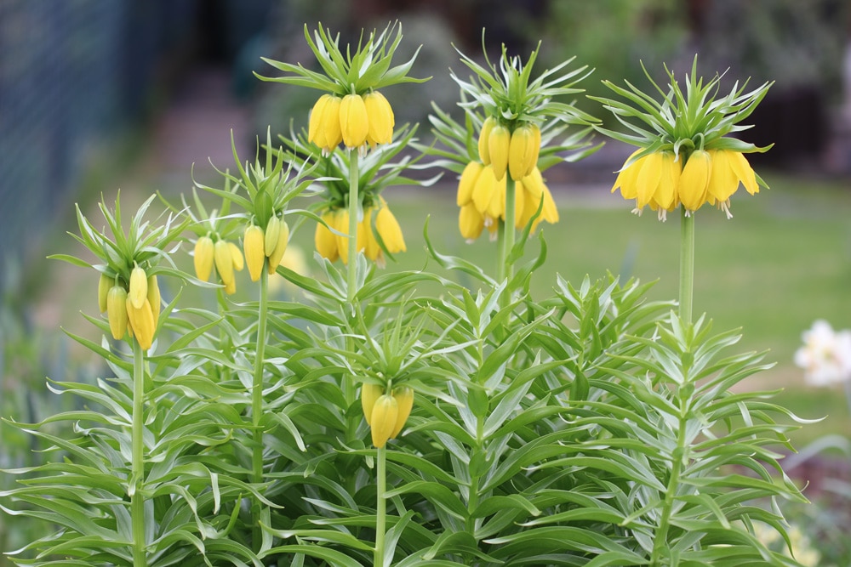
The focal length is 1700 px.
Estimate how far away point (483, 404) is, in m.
1.38
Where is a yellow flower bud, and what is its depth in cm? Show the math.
Location: (694, 180)
Endpoints: (688, 210), (701, 150)
Size in the image = sqrt((701 - 688)^2 + (210 - 150)^2) = 61 px
True size ≈ 5.1 cm
Depth = focal length * true size / size in the image = 1700 * 5.1 / 61 = 142.1 cm
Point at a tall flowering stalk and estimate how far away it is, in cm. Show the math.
Location: (350, 114)
Endpoints: (350, 48), (350, 300)
Size in the image = 300 - 48 = 252 px
True size ≈ 21.8 cm
Depth = focal length * true size / size in the image = 1700 * 21.8 / 252 = 147.1 cm
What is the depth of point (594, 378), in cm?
146.2
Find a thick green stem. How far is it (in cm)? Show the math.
Location: (259, 409)
Endpoints: (256, 547), (264, 266)
Size in the image = sqrt((264 - 256)^2 + (547 - 266)^2) = 281 px
True size ≈ 23.6 cm
Depth = focal length * true size / size in the image = 1700 * 23.6 / 281 = 142.8 cm
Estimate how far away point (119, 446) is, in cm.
148.6
